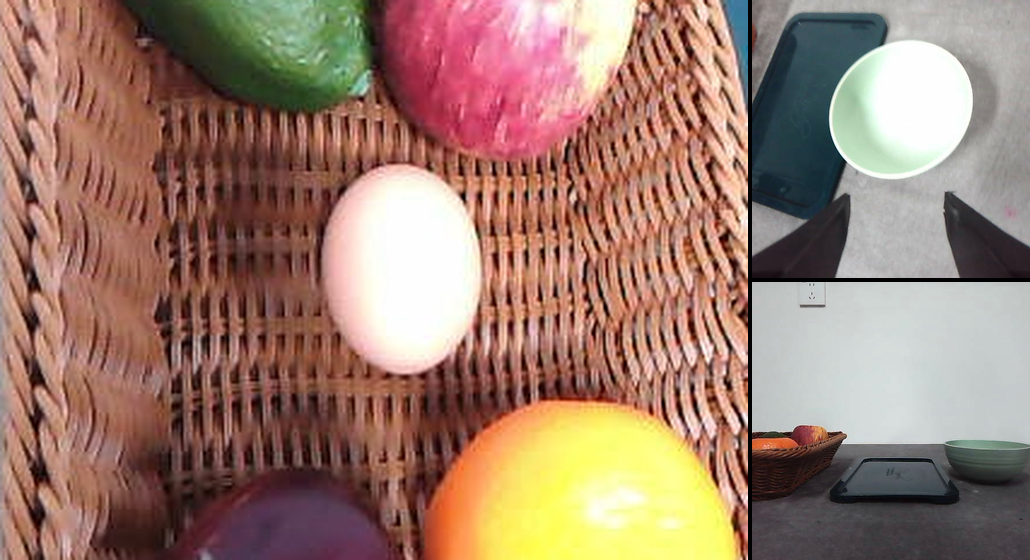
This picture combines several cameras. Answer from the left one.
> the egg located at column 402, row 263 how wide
About 1.7 in
